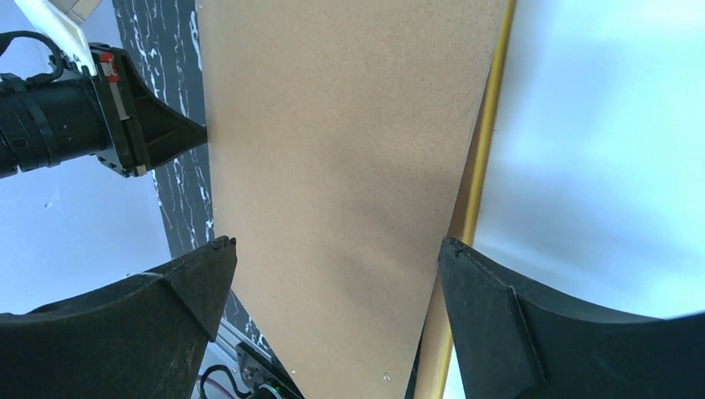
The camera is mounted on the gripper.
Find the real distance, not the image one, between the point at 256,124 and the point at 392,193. 151 millimeters.
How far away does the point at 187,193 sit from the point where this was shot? 457 millimeters.
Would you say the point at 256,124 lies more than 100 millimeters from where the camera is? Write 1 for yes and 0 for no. 1
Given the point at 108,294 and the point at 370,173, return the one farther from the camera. The point at 370,173.
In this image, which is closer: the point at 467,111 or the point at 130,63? The point at 467,111.
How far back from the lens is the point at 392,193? 208 millimeters.
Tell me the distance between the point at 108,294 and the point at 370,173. 155 millimeters.
